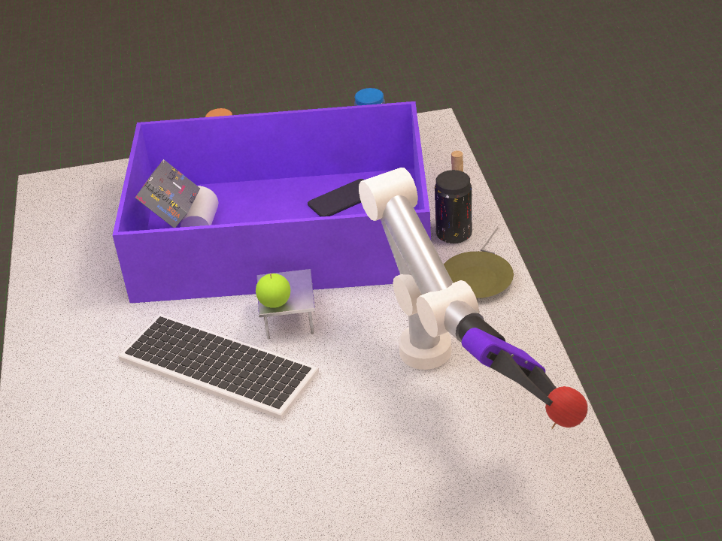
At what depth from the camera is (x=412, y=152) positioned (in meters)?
2.568

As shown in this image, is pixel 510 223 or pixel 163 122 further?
pixel 510 223

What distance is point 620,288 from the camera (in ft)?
10.995

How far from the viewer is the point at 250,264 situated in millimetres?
2254

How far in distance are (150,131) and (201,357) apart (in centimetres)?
61.0

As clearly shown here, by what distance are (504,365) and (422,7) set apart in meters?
3.296

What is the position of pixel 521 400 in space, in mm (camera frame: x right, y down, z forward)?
(280, 226, 2029)

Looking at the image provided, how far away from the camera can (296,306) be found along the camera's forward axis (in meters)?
2.155

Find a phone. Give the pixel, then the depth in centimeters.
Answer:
(336,200), 250.9 centimeters

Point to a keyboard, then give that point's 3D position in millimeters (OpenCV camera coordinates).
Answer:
(220, 365), at (-256, 173, 2124)

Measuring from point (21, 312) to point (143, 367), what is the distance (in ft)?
1.071

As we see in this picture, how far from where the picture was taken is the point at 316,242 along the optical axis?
87.58 inches

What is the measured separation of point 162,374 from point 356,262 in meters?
0.429

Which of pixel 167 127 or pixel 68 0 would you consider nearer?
pixel 167 127

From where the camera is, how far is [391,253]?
224.8 cm

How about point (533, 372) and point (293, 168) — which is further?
point (293, 168)

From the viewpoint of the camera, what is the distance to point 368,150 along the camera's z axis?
2.562 metres

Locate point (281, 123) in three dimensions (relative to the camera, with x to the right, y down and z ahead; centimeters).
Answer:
(-17.1, -31.7, 251.1)

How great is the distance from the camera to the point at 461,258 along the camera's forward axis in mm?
2321
